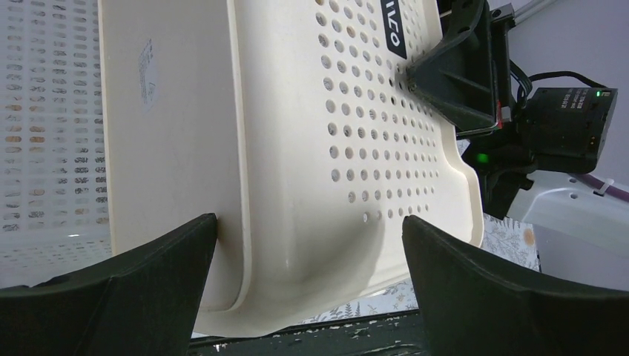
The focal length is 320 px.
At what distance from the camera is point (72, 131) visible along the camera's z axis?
0.37 meters

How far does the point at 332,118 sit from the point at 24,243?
0.38 metres

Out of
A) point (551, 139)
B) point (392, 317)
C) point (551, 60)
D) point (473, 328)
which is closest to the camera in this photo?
point (473, 328)

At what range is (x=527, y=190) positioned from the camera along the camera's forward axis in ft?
1.01

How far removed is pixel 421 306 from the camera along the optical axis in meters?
0.12

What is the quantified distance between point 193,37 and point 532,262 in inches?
32.83

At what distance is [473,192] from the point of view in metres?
0.25

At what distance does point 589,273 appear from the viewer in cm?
71.4

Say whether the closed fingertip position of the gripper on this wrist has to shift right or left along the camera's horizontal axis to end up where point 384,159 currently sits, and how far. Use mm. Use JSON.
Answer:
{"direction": "right", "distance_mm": 39}

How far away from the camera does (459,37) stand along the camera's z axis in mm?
206

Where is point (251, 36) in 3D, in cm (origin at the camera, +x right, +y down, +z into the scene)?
(-2.6, -5.8, 12.6)

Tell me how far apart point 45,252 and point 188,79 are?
32.9cm

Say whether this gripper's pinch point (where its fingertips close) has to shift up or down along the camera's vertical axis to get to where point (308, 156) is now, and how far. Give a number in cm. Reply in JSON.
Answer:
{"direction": "up", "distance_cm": 2.9}

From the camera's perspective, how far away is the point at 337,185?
145 millimetres

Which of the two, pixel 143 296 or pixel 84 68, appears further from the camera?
pixel 84 68

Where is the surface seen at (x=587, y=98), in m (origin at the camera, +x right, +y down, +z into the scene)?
(0.214, -0.066, 0.249)

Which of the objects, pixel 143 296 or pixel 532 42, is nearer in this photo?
pixel 143 296

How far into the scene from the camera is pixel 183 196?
151mm

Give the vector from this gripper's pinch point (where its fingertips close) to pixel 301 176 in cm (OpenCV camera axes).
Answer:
(-0.4, -2.1, -1.8)

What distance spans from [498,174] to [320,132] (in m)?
0.25

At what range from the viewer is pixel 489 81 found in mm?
214

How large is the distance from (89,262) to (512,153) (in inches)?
18.30

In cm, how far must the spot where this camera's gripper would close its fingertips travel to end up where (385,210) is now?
4.4

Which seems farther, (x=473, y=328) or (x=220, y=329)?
(x=220, y=329)

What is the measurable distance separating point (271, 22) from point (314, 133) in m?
0.05

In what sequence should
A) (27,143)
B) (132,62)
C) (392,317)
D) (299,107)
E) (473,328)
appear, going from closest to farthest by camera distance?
(473,328), (299,107), (132,62), (27,143), (392,317)

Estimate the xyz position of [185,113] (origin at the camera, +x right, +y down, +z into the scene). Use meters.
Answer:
(-0.061, -0.032, 0.148)
